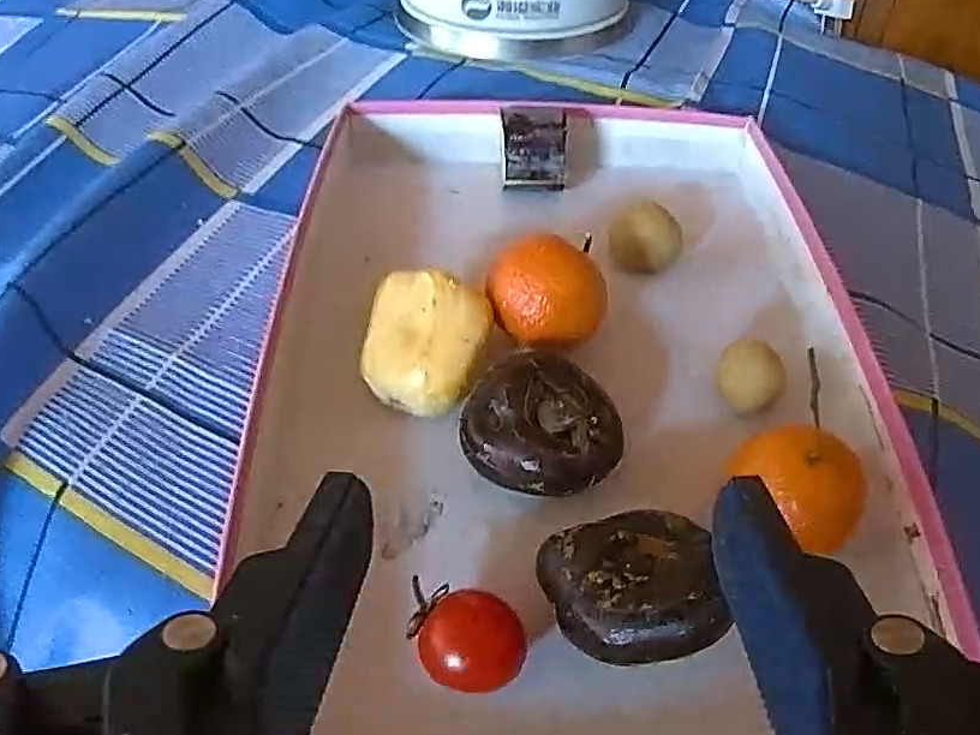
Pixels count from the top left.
Question: Which object is smaller, the yellow chunk or the cherry tomato at x=468, y=634, in terms of real physical size?
Answer: the cherry tomato

Question: The cherry tomato at x=468, y=634 is the target. Does the orange at x=548, y=293 need to go farther from the camera or closer to it to reach it? Answer with one word.
Answer: closer

Question: On screen, must the yellow chunk move down or up to reach the cherry tomato at x=468, y=634?
Answer: down

Question: Is the orange at x=548, y=293 narrower than a width of 8.2cm? Write 1 for yes and 0 for no.
Answer: 1

Question: Which way in the image, up or down, should the robot move the orange at x=548, y=293 to put it at the cherry tomato at x=468, y=634?
Answer: down

